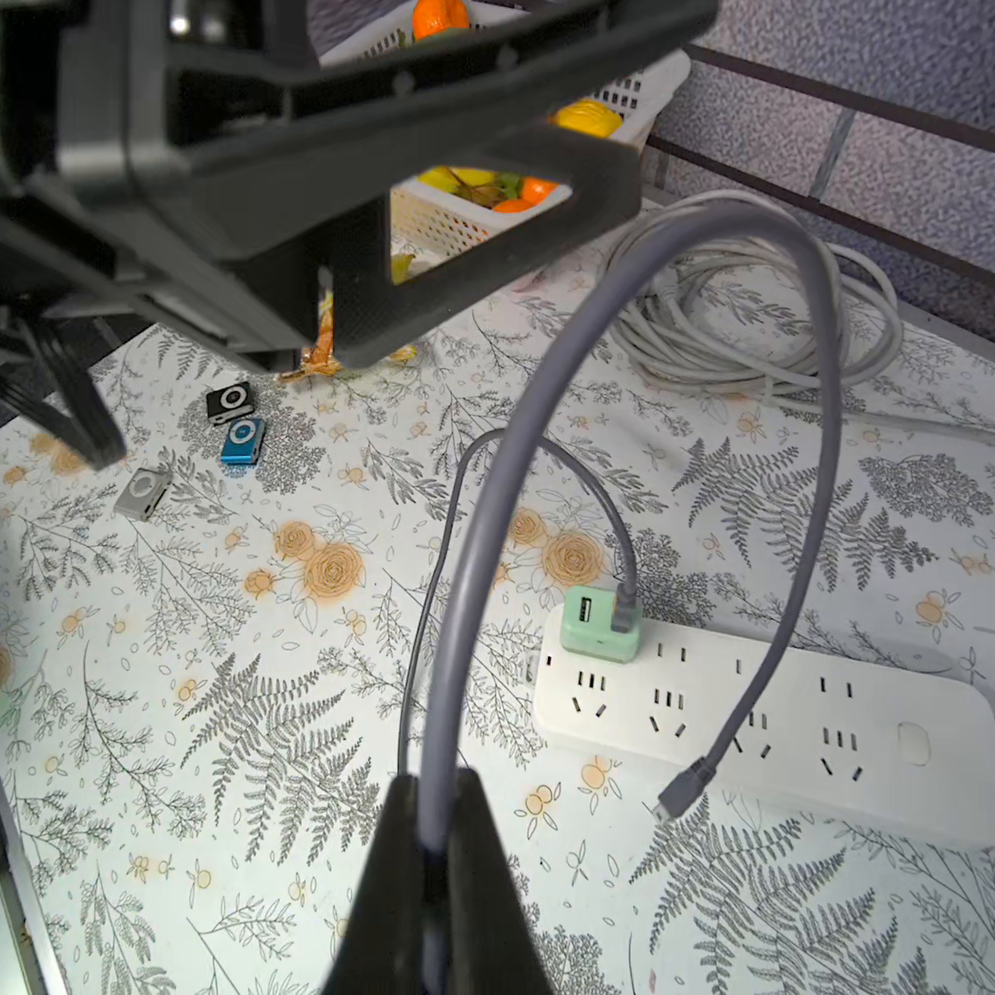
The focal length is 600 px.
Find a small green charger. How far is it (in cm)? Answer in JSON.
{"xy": [593, 611], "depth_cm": 32.6}
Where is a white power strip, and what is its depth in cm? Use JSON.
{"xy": [865, 741], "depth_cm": 30.9}
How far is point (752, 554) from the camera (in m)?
0.40
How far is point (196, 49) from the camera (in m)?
0.08
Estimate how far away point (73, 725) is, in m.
0.41
